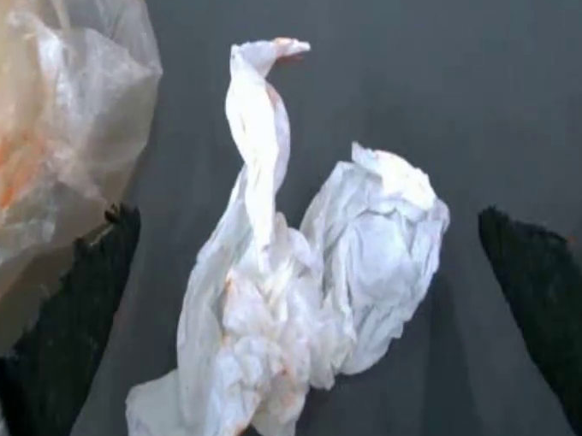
Looking at this photo, what's the depth of the spot at <253, 327>? -> 3.6 inches
Give me the depth of the crumpled tissue at <293, 282>. -> 3.9 inches
Tell which is farther away: the spot at <209, 262> or the spot at <184, 17>. -> The spot at <184, 17>
What is the depth value of the spot at <485, 72>? -> 7.1 inches
Estimate the distance from the camera to the spot at <130, 360>. -> 4.3 inches
what is distance of the spot at <169, 376> to the camera -> 3.8 inches
Range to the spot at <549, 213>? -> 5.9 inches
